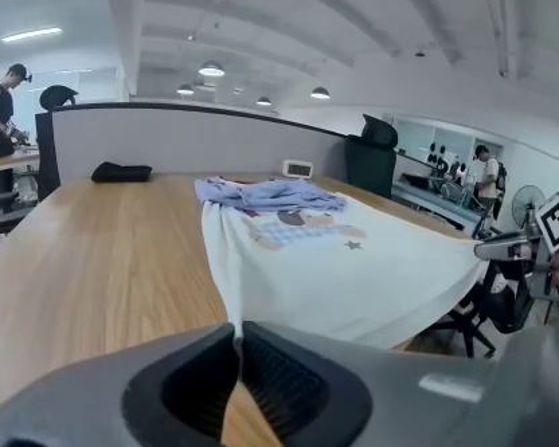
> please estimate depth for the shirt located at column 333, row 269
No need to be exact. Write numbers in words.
Two hundred seventy-four millimetres
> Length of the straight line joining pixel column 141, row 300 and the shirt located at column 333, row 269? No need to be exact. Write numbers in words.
Two hundred thirty-six millimetres
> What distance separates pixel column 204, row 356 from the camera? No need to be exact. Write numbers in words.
Seventy-two millimetres
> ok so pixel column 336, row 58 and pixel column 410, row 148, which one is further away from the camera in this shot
Pixel column 410, row 148
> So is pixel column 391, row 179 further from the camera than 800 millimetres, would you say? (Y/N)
Y
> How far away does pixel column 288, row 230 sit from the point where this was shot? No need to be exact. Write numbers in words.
Three hundred sixty-eight millimetres
